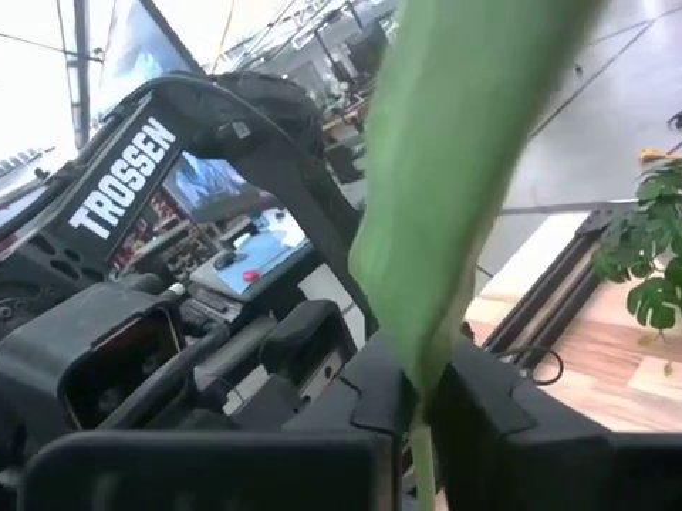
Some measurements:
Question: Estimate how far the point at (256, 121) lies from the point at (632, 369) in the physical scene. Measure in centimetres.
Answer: It comes to 43.2 centimetres.

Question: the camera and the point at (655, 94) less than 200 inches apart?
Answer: Yep.

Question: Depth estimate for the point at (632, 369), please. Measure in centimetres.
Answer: Looks like 44.8 centimetres.

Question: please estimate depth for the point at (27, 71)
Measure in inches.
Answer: About 143.7 inches from the camera.

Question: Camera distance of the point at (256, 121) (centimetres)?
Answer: 35.2 centimetres, roughly.

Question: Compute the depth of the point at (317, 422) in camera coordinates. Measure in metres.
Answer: Approximately 0.061 metres.

